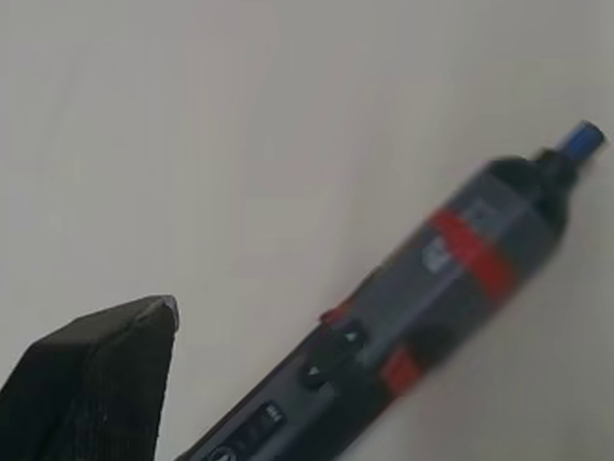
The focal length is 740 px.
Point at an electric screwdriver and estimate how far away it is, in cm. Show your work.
Pixel: (443, 284)
Endpoints: (352, 294), (425, 372)
Size in the image = √((425 - 352)² + (372 - 294)²) = 107 px
Actual size ≈ 3.2 cm
Distance = focal length · actual size / size in the image = 740 · 3.2 / 107 = 22.1 cm
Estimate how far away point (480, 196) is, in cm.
21.8
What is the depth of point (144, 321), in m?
0.088
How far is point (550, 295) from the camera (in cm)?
23.0
